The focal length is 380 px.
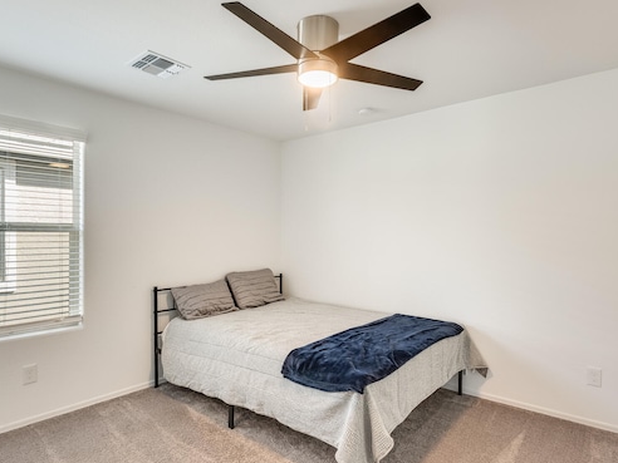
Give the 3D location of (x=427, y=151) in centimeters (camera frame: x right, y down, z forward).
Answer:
(107, -72, 343)

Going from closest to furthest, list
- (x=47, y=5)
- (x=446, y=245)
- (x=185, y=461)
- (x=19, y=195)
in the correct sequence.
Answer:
(x=47, y=5)
(x=185, y=461)
(x=19, y=195)
(x=446, y=245)

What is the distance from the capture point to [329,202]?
4.14 m

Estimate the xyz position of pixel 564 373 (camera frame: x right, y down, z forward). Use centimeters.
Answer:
(186, 104, 275)

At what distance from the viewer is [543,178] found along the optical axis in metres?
2.86

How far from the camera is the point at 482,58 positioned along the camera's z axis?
7.94 ft

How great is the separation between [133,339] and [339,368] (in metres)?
2.01

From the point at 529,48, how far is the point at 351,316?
2371 mm

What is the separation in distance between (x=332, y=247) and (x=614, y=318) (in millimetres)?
2433

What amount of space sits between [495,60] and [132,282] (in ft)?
10.5

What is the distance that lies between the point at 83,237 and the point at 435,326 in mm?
2817

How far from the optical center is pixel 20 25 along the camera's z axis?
2.06m

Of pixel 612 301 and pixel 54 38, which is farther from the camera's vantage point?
pixel 612 301

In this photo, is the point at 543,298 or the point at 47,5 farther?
the point at 543,298

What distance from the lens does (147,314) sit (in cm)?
333

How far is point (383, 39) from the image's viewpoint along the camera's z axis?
68.3 inches

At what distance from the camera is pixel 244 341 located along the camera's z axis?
267cm

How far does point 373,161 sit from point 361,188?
0.30 metres

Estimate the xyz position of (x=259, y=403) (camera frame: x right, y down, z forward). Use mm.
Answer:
(-321, 1119, 2455)

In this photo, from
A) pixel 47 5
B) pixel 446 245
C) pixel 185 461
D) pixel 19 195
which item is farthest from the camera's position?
pixel 446 245

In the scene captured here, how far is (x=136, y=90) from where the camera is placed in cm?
299

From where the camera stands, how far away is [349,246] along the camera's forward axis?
156 inches

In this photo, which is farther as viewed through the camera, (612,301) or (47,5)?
(612,301)
